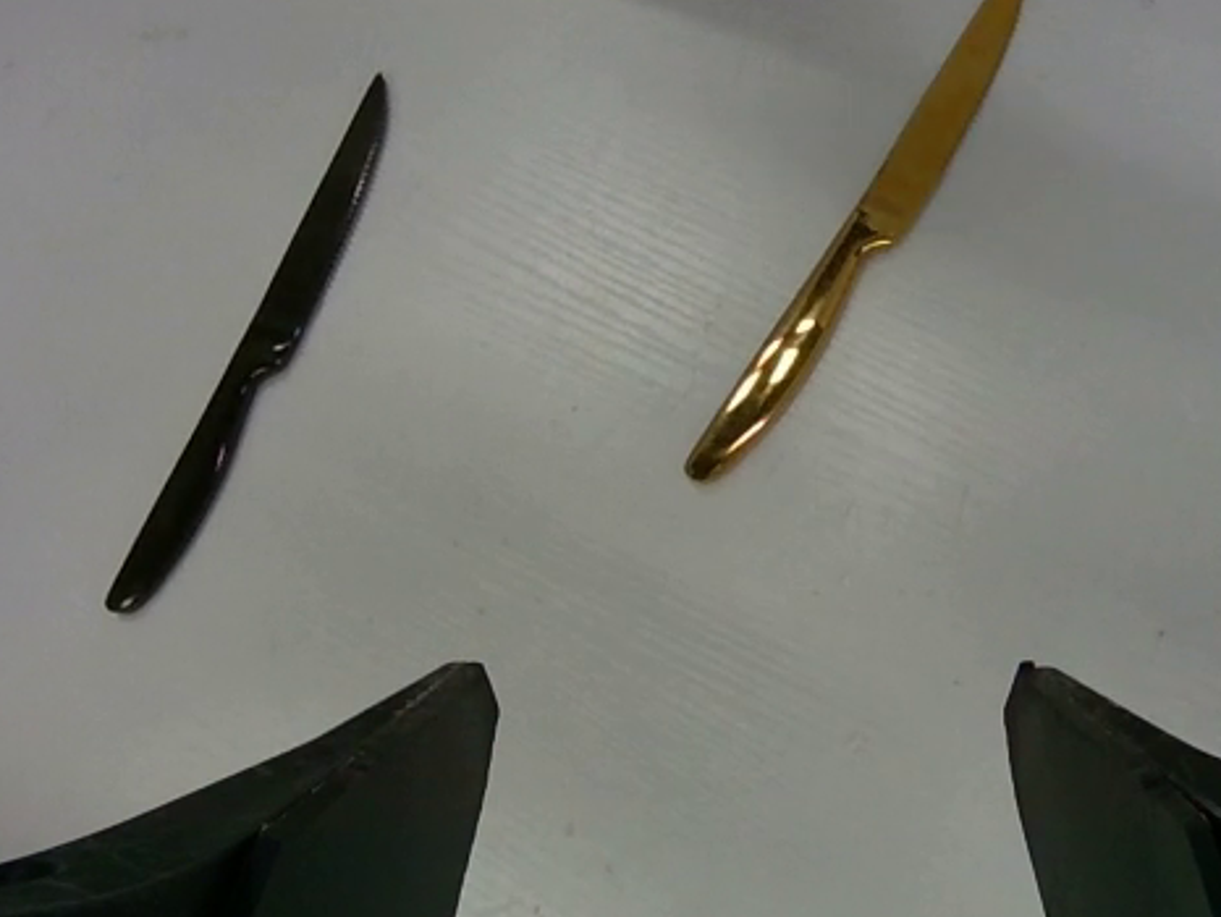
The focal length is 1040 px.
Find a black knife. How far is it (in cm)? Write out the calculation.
Location: (271, 339)
Endpoints: (130, 611), (387, 113)
Span in pixels = √((387 − 130)² + (611 − 113)²) = 560 px
Physical span ≈ 20.1 cm
Distance from the camera = focal length × physical span ÷ span in pixels = 1040 × 20.1 ÷ 560 = 37.3 cm
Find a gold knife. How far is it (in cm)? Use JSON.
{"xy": [918, 161], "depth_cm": 34.3}
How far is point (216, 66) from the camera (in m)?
0.395
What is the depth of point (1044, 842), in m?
0.130
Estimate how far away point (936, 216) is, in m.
0.342
